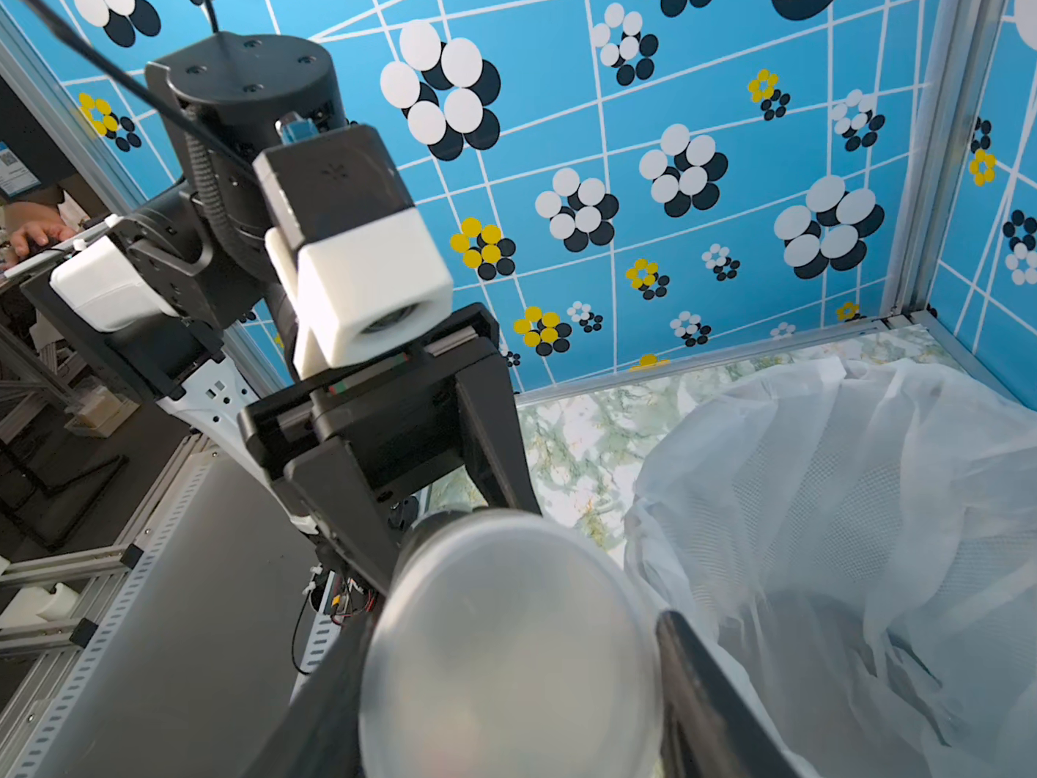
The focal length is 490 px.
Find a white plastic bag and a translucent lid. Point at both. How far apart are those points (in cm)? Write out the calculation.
White plastic bag: at (907, 550), depth ~ 34.8 cm
Translucent lid: at (511, 672), depth ~ 8.3 cm
Gap in the image plane ~ 29.7 cm
Depth gap = 34.8 - 8.3 = 26.5 cm
Straight-line distance = sqrt(gap in the image plane**2 + depth gap**2) = sqrt(29.7**2 + 26.5**2) = 39.8 cm
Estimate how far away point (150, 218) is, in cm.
24.1
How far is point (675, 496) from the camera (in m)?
0.315
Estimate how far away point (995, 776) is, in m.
0.292
